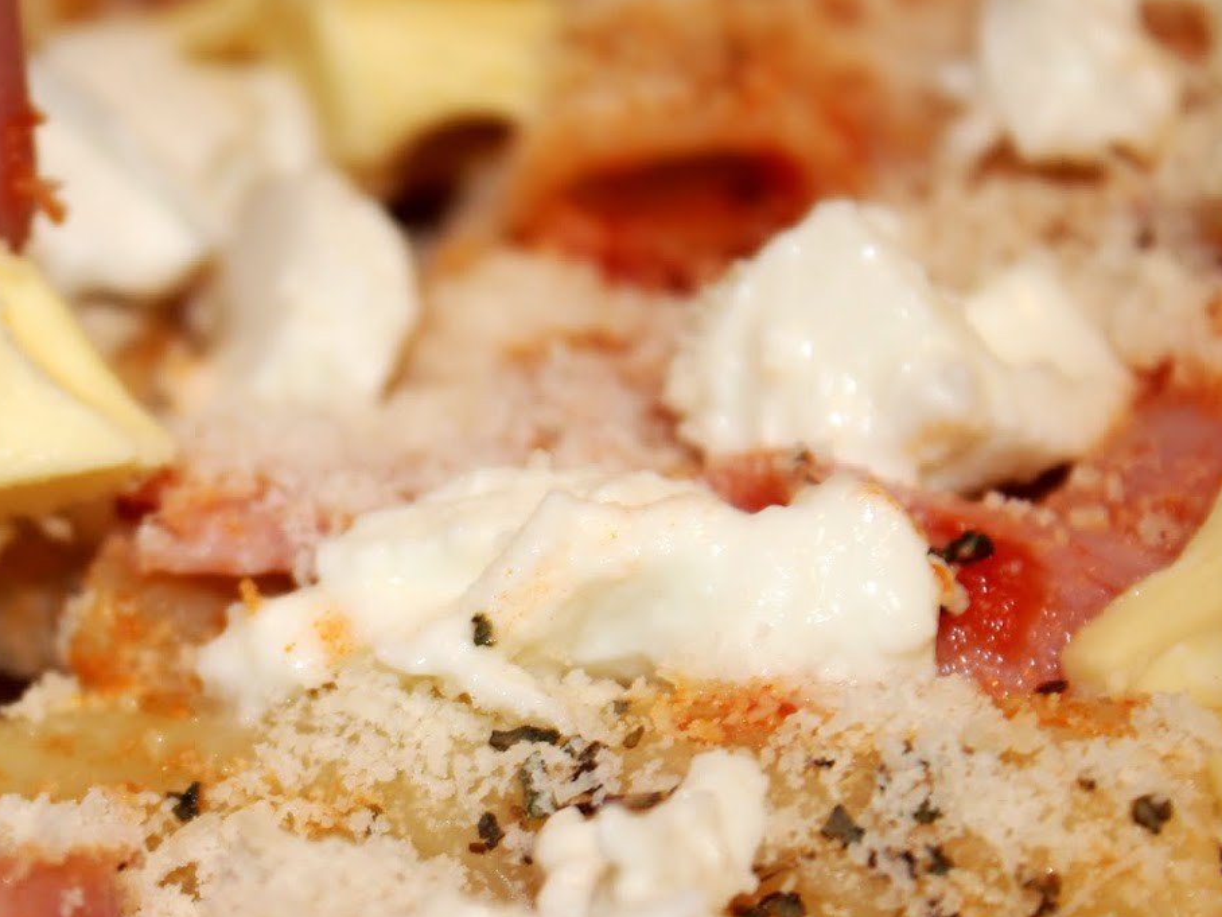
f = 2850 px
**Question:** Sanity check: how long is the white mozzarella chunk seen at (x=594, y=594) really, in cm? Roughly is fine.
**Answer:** Best guess, 3 cm.

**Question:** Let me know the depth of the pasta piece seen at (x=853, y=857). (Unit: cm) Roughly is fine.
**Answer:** Roughly 10 cm from the viewpoint.

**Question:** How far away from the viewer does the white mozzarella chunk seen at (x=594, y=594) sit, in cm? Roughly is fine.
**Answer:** It's about 11 cm away.

